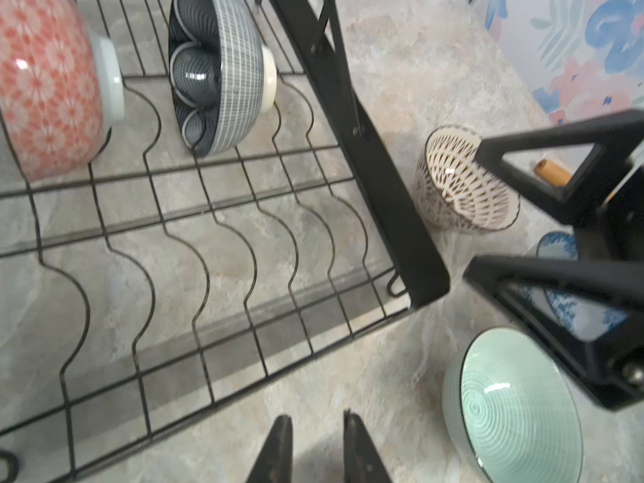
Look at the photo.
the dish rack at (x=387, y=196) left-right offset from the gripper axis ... right: 5.9 centimetres
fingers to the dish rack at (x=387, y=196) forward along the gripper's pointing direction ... 19.8 centimetres
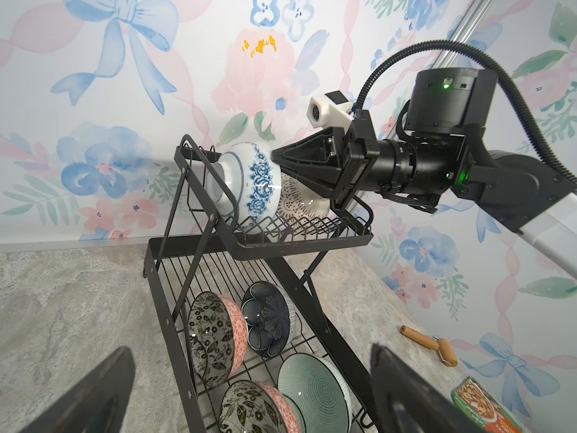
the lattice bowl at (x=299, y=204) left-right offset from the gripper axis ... right: 7.0 centimetres
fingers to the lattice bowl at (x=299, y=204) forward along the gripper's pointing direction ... 28.6 centimetres
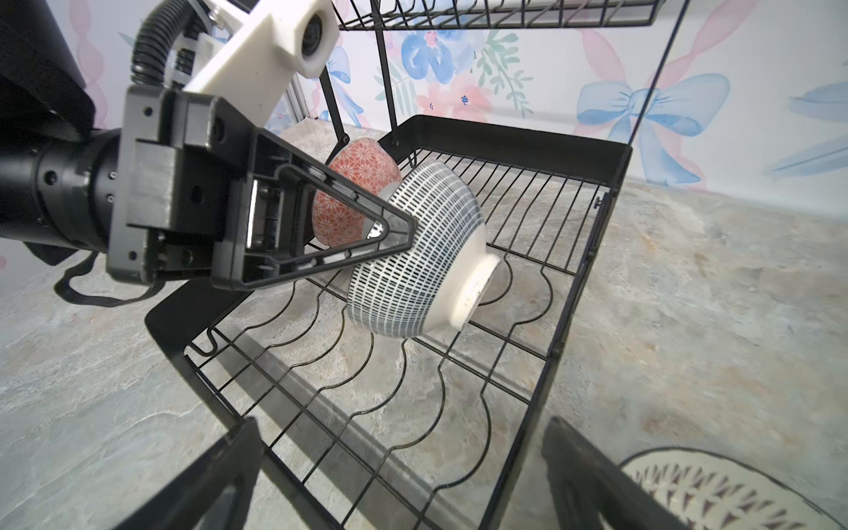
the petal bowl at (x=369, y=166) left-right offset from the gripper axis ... left: 3.6 centimetres
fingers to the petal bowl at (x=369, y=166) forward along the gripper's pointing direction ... 22.9 centimetres
